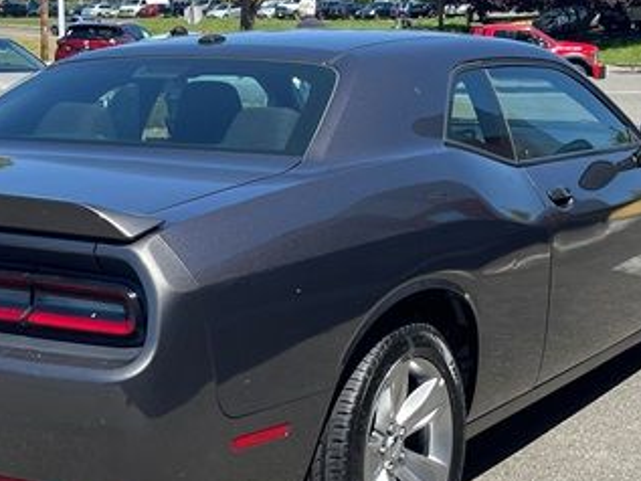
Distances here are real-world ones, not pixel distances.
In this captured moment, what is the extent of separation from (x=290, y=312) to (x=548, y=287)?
1.55 m

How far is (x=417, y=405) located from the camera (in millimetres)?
3629

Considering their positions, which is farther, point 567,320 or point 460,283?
point 567,320

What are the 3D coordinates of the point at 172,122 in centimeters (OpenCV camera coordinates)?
(-50, -40, 403)

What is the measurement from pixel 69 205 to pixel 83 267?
16cm

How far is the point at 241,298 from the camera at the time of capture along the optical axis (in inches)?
115

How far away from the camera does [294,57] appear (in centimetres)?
415

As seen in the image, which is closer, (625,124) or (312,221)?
(312,221)

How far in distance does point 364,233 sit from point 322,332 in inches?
14.3

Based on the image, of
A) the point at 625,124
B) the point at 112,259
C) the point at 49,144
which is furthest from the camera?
the point at 625,124

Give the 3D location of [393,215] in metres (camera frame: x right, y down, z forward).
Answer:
(0.21, -0.07, 3.54)

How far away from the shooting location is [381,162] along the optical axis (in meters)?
3.70

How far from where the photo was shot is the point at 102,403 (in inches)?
108

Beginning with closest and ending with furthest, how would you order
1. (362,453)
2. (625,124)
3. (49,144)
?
(362,453)
(49,144)
(625,124)

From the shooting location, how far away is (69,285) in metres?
2.86

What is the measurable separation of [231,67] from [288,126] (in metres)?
0.51

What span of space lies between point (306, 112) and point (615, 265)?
168cm

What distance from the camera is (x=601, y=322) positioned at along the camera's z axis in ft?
15.9

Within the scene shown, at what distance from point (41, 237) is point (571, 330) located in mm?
2338

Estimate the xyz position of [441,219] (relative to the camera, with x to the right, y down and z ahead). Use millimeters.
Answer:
(371, -66, 3750)

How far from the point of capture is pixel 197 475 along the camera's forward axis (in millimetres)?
2882

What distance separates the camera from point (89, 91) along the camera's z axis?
4.30m

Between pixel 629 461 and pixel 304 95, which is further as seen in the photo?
pixel 629 461
